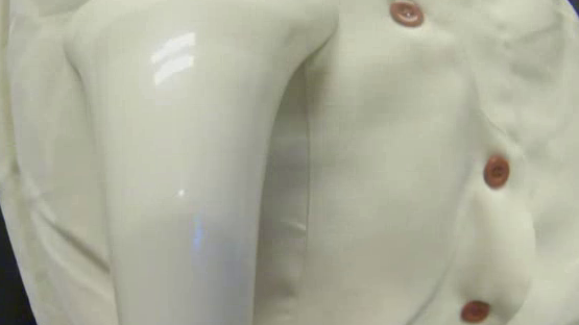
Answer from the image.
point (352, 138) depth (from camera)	5.9 inches
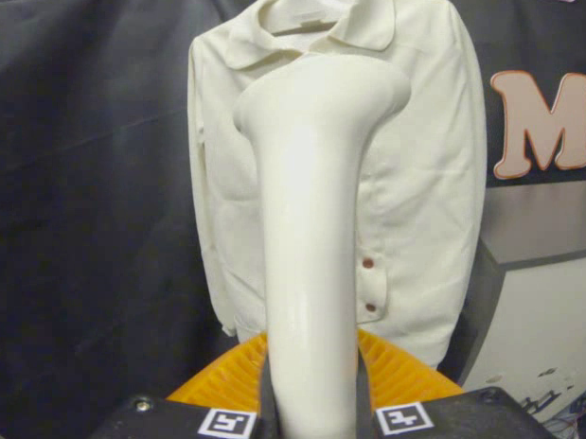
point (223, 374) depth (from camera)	3.8 inches
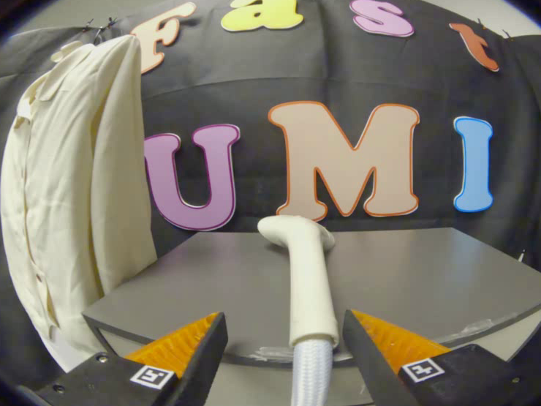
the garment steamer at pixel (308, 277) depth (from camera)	7.8 inches
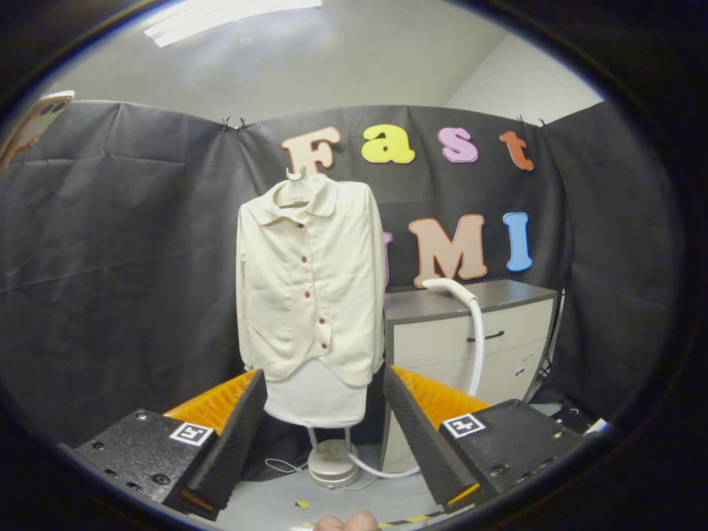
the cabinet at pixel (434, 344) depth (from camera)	22.3 inches
